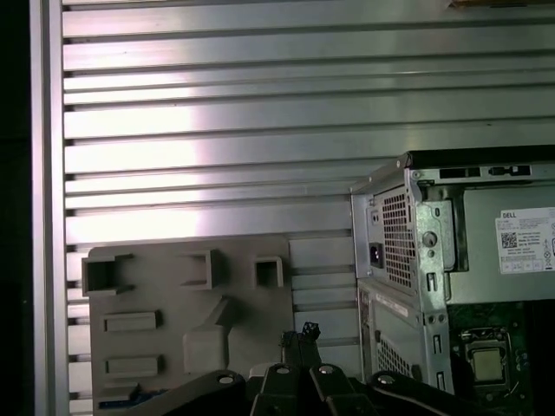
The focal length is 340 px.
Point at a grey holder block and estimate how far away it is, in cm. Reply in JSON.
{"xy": [140, 321], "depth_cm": 35.6}
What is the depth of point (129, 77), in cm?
39.1
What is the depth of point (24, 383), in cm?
116.1
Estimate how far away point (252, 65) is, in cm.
39.5
